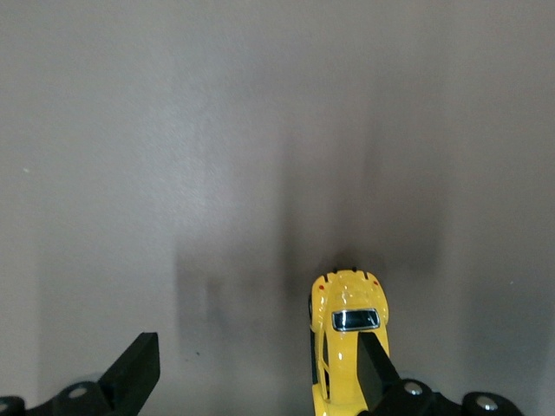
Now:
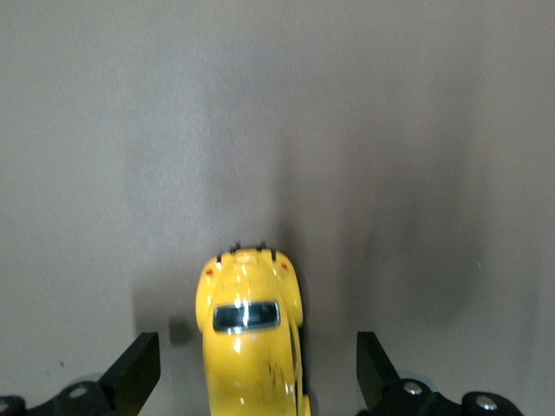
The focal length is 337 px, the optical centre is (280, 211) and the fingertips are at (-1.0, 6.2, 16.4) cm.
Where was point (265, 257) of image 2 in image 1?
[360, 276]
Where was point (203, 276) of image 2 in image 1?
[315, 288]
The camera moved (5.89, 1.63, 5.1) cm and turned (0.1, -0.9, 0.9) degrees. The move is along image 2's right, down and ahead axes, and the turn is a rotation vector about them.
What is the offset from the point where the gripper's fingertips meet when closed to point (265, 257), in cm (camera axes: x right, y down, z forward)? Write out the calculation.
In image 1: (360, 276)
Lens distortion: small
Corrected for the turn = (360, 276) rotated by (-0.1, 0.9, -0.9) degrees = (367, 276)
Shift in x = 367 - 265 = 102 px
Pixels from centre = 367 - 280 = 87 px
Depth = (focal length * move right - pixels from centre * move ahead) / shift = (337 * 5.89 - 87 * 5.1) / 102 = (1984.93 - 443.7) / 102 = 1541.23 / 102 = 15.1 cm
Right of the camera = (x - centre x) * depth / focal length = (265 - 280) * 15.1 / 337 = -0.7 cm
Down from the camera = (y - centre y) * depth / focal length = (257 - 211) * 15.1 / 337 = 2.1 cm
Offset = (right, down, depth) - fingertips = (-0.7, 2.1, 15.1) - (-1.0, 6.2, 16.4) = (0.3, -4.1, -1.3) cm
Between the fingers? no
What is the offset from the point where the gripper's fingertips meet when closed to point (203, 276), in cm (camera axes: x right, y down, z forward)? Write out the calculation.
In image 1: (315, 288)
Lens distortion: small
Corrected for the turn = (315, 288) rotated by (-0.1, 0.9, -0.9) degrees = (322, 288)
Shift in x = 322 - 203 = 119 px
Pixels from centre = 322 - 280 = 42 px
Depth = (focal length * move right - pixels from centre * move ahead) / shift = (337 * 5.89 - 42 * 5.1) / 119 = (1984.93 - 214.2) / 119 = 1770.73 / 119 = 14.9 cm
Right of the camera = (x - centre x) * depth / focal length = (203 - 280) * 14.9 / 337 = -3.4 cm
Down from the camera = (y - centre y) * depth / focal length = (276 - 211) * 14.9 / 337 = 2.9 cm
Offset = (right, down, depth) - fingertips = (-3.4, 2.9, 14.9) - (-1.0, 6.2, 16.4) = (-2.4, -3.3, -1.5) cm
Between the fingers? no
